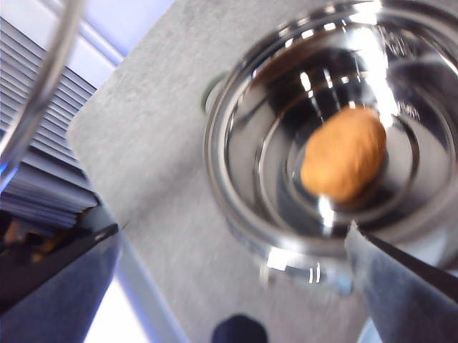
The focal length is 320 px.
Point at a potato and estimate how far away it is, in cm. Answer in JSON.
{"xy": [345, 153], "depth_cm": 27.6}
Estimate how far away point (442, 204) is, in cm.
20.5
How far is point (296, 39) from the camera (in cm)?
32.8
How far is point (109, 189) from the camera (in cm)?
55.6
